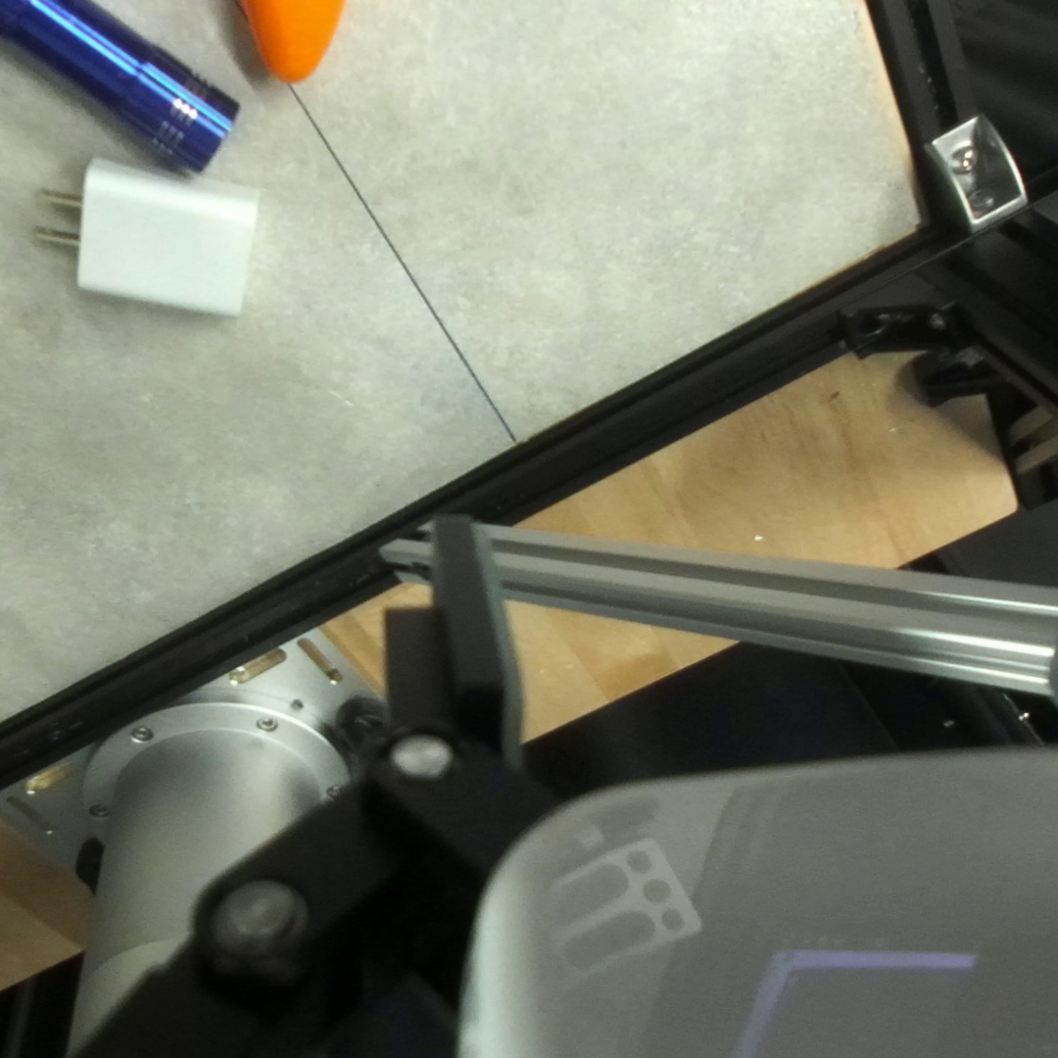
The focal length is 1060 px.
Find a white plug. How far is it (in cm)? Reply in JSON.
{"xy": [167, 225], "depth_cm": 32.2}
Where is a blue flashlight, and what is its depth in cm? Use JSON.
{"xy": [180, 112], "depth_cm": 30.9}
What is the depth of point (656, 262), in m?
0.37
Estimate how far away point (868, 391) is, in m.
0.41
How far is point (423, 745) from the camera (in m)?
0.11
